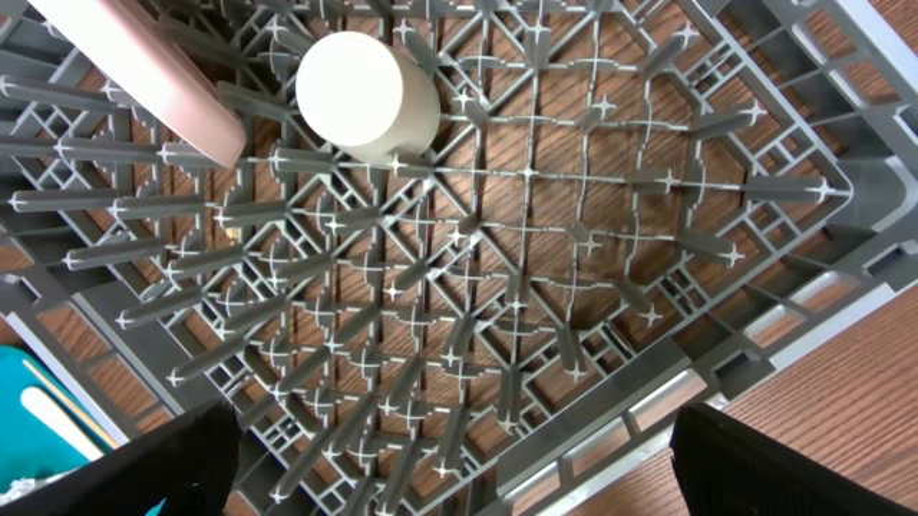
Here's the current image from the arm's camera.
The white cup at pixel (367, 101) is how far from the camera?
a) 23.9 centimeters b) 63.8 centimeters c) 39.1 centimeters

a) 23.9 centimeters

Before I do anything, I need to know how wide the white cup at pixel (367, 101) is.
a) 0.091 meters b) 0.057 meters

b) 0.057 meters

